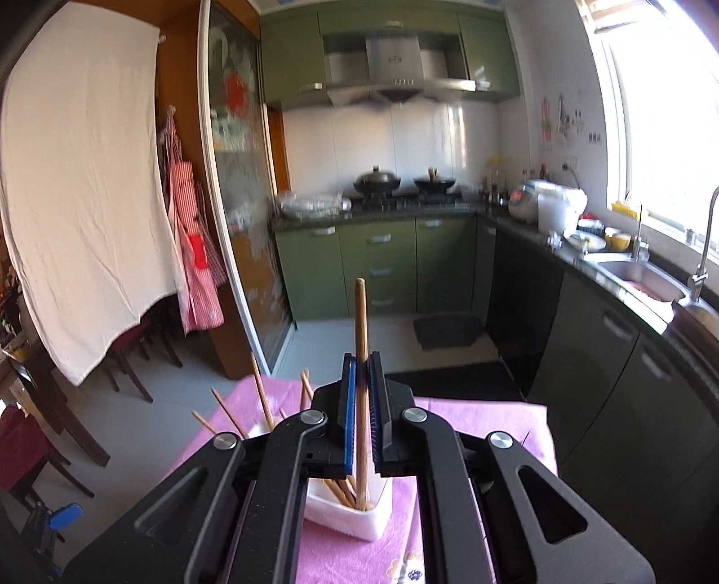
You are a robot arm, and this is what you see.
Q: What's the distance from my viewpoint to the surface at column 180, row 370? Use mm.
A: Approximately 1656 millimeters.
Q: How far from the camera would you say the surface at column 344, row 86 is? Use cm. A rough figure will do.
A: 132 centimeters from the camera.
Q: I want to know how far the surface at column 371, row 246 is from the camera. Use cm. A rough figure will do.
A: Its depth is about 170 centimeters.
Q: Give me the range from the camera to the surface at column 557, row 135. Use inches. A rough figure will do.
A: Its depth is about 46 inches.
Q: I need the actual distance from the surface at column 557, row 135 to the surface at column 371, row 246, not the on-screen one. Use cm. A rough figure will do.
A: My estimate is 145 centimeters.
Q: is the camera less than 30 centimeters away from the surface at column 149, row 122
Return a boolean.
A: false
